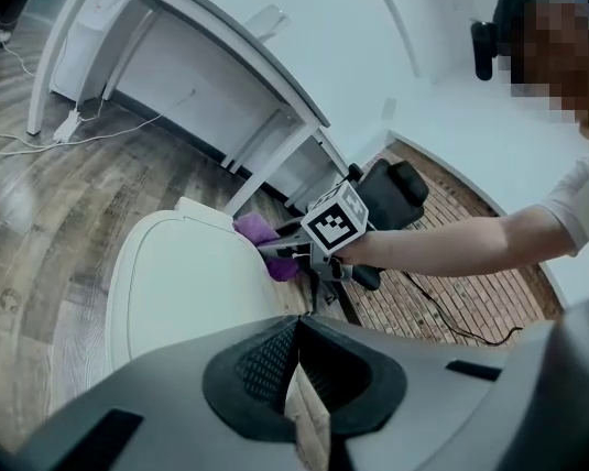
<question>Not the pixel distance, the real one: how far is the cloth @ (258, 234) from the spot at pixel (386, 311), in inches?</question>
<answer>around 48.5 in</answer>
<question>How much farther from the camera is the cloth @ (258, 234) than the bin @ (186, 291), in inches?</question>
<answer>around 6.1 in</answer>
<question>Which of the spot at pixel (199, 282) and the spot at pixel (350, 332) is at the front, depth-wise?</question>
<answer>the spot at pixel (350, 332)</answer>
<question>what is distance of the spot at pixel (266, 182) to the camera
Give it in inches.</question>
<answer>around 64.2 in</answer>
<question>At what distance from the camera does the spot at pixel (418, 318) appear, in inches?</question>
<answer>around 36.6 in</answer>
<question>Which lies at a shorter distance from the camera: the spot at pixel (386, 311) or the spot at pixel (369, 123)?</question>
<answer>the spot at pixel (386, 311)</answer>
